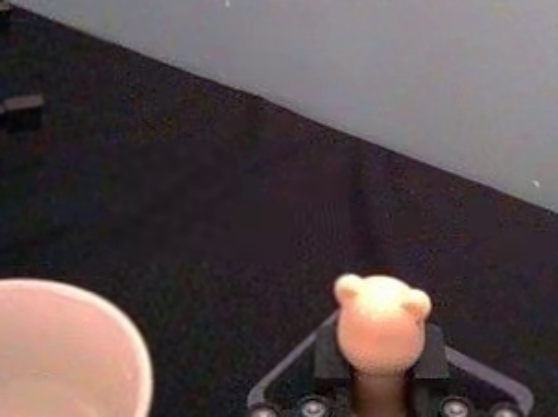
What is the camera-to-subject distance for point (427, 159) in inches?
21.52

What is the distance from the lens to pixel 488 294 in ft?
1.381

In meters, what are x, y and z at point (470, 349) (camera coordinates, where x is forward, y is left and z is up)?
(0.389, -0.102, -0.074)

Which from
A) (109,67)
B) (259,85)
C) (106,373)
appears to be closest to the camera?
(106,373)

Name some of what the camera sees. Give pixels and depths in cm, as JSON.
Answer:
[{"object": "knob", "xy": [381, 318], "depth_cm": 14.2}]

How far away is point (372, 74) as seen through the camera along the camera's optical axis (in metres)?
0.544

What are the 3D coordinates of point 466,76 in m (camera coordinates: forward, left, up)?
(0.491, -0.131, 0.092)

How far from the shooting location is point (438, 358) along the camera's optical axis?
5.79 inches

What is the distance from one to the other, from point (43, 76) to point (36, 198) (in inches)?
7.63

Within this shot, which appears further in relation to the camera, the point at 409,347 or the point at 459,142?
the point at 459,142

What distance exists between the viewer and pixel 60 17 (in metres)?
0.775

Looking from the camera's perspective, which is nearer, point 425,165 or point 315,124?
point 425,165

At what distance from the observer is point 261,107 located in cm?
60.3

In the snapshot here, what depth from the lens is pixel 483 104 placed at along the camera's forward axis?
493 millimetres

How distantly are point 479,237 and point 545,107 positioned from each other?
9.7 centimetres

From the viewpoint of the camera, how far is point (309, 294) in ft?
1.405

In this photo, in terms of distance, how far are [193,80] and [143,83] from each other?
0.044 meters

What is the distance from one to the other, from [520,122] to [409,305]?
14.70 inches
